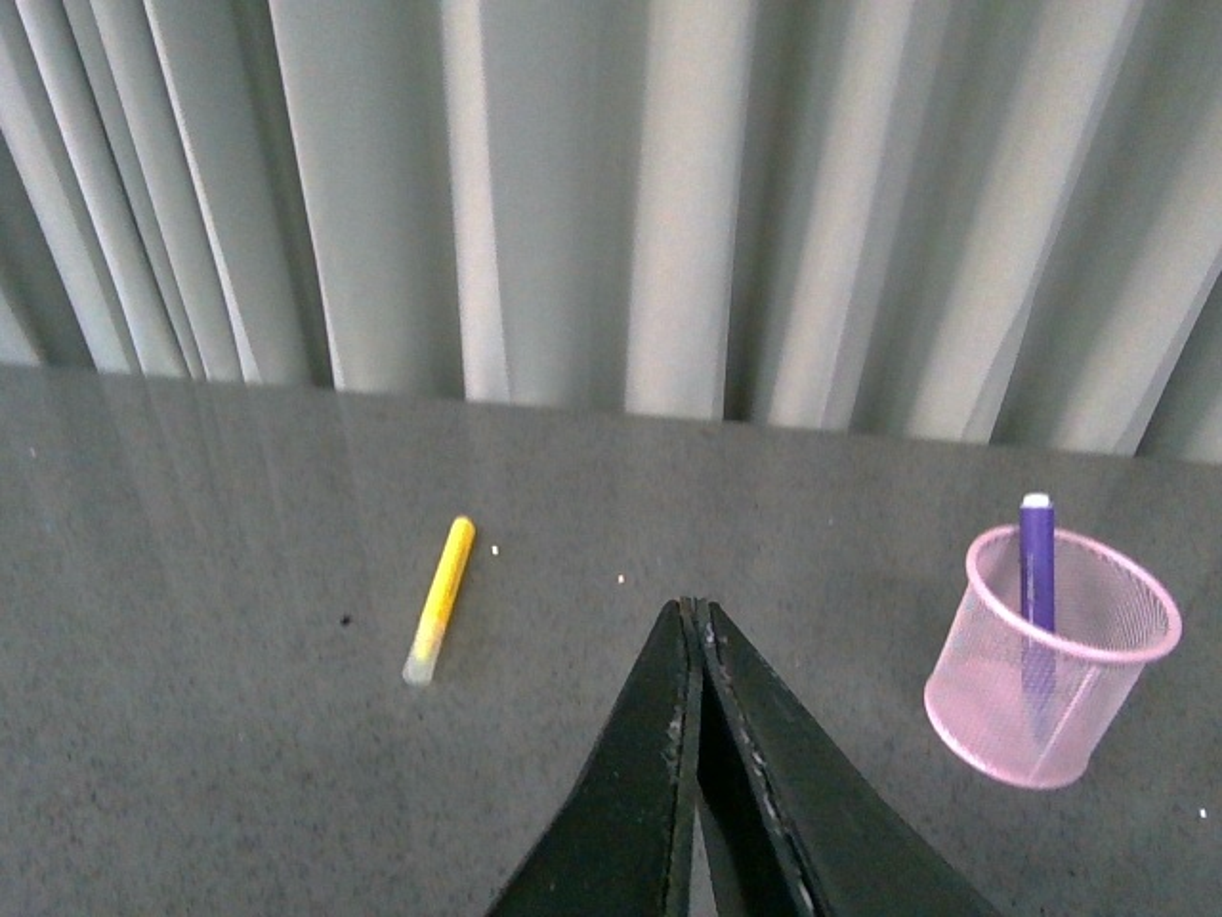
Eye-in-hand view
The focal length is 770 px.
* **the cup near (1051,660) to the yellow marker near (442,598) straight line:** 31.1 centimetres
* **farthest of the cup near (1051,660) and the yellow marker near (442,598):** The yellow marker
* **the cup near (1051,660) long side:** 12.6 centimetres
